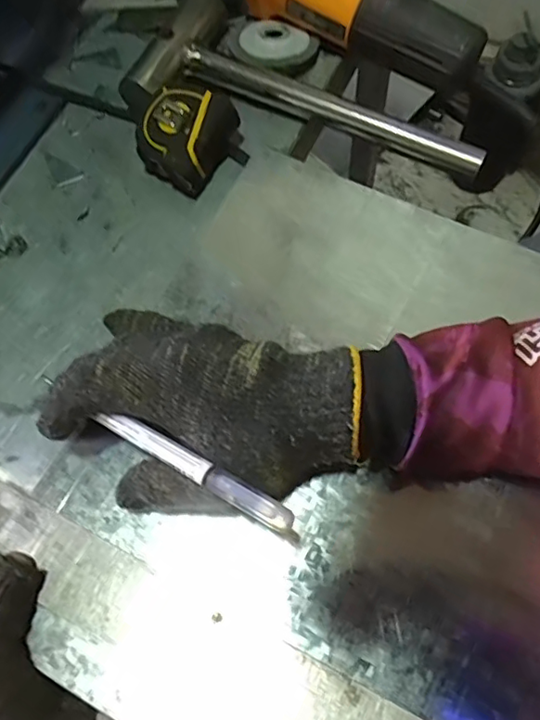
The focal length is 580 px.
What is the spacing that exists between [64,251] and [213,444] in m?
0.255

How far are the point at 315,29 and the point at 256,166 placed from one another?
16.1cm

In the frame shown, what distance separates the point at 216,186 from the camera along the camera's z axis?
0.467 m

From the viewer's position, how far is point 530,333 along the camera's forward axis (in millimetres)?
299

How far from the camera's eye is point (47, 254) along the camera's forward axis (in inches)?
17.91

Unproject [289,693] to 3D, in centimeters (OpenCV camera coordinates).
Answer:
(1.0, 16.8, 29.0)

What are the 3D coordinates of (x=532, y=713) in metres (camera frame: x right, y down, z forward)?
(0.130, 0.175, 0.285)

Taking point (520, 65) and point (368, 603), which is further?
point (520, 65)

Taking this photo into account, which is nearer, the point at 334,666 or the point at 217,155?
the point at 334,666

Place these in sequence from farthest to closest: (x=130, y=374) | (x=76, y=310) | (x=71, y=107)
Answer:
(x=71, y=107) > (x=76, y=310) > (x=130, y=374)

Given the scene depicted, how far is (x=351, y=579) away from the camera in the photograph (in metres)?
0.313

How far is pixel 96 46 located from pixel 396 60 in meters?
0.271

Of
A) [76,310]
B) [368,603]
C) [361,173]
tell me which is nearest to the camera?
[368,603]

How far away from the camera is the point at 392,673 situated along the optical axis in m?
0.293

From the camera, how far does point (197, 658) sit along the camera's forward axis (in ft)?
0.965

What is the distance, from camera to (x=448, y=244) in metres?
0.397

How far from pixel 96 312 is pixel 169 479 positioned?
0.187 meters

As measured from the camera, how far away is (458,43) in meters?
0.445

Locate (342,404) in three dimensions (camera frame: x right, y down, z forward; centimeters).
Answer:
(3.6, 2.2, 28.4)

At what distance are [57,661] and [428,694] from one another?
189mm

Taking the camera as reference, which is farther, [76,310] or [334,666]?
[76,310]

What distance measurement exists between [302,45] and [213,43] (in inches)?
3.14

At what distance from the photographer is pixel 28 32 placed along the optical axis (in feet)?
1.706
